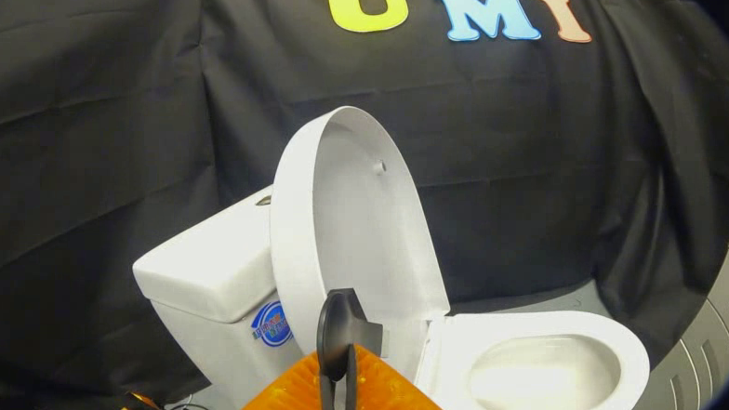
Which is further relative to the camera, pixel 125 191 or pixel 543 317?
pixel 125 191

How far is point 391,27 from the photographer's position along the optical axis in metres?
0.844

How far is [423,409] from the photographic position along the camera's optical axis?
0.080 meters

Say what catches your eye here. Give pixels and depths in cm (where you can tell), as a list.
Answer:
- white ribbed panel (719, 324)
- white toilet (542, 380): 30.1 cm
- white tank (212, 273)

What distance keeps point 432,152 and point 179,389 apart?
4.149 feet

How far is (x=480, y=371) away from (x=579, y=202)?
0.911 m

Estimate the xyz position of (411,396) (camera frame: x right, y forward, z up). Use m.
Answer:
(0.019, 0.090, -0.083)

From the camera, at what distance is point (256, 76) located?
35.20 inches

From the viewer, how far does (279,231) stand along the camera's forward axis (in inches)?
6.03

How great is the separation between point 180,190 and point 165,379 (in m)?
0.725

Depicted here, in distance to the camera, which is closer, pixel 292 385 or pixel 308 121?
pixel 292 385

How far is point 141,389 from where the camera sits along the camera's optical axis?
539 millimetres

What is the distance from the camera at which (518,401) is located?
0.289 meters

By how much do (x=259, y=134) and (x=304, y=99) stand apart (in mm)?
201

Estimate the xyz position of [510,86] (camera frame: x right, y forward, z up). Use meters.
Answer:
(0.495, 0.849, 0.460)

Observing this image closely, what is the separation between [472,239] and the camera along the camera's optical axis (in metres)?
1.049

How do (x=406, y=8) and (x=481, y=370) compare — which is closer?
(x=481, y=370)

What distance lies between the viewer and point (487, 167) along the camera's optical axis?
95.6 centimetres
